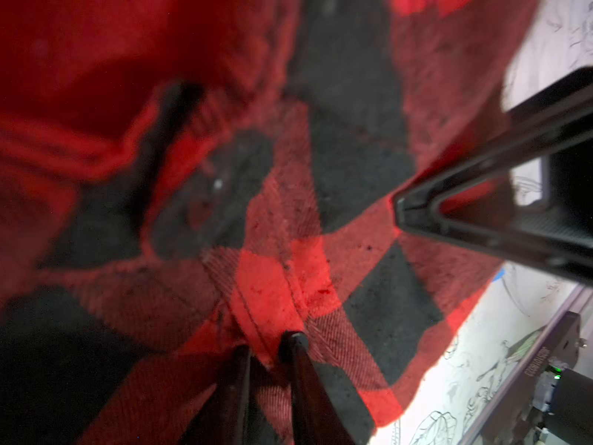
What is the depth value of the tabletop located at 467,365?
approx. 21.2 centimetres
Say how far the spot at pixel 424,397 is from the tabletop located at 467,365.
approx. 5.5 centimetres
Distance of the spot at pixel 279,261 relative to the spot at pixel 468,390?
approx. 22.3 centimetres
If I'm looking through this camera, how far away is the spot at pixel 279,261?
approx. 9.7 centimetres
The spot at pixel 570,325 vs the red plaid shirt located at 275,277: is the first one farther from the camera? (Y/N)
Y
